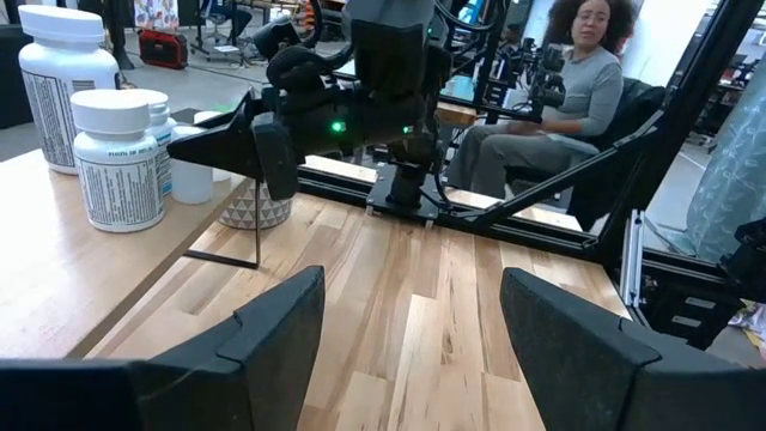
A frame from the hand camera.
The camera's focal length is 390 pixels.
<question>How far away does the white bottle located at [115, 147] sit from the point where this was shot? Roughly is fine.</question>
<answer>26 cm</answer>
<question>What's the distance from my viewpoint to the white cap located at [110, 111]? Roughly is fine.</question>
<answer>25 cm</answer>
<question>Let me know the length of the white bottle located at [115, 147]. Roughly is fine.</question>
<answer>10 cm</answer>
